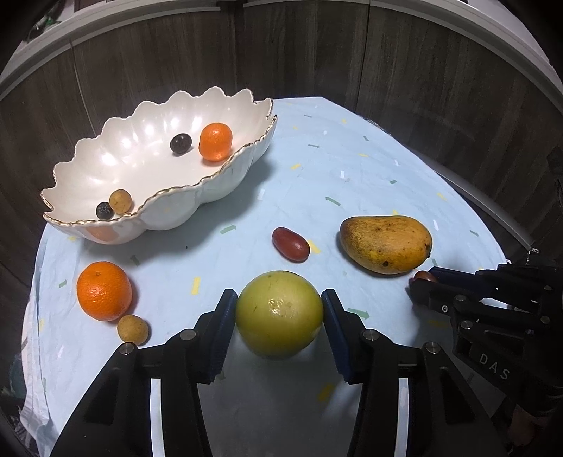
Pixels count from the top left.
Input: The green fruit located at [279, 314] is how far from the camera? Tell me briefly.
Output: It's about 94 mm away.
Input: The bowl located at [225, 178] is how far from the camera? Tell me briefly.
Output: It's about 146 mm away.
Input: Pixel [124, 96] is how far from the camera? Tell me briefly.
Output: It's about 307 mm away.
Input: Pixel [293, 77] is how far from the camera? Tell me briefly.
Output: It's about 437 mm away.
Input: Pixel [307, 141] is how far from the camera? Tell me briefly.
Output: It's about 278 mm away.
